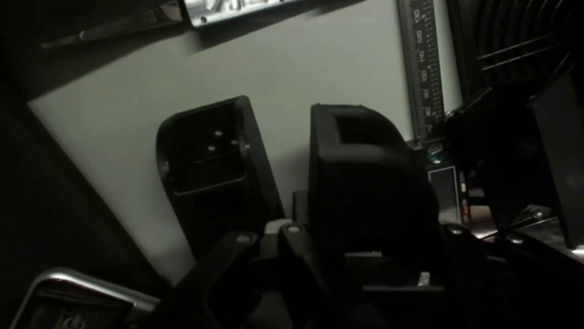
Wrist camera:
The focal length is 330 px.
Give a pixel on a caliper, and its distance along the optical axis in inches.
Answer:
(421, 64), 6.9 in
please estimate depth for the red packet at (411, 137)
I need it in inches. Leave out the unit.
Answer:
Red packet not visible
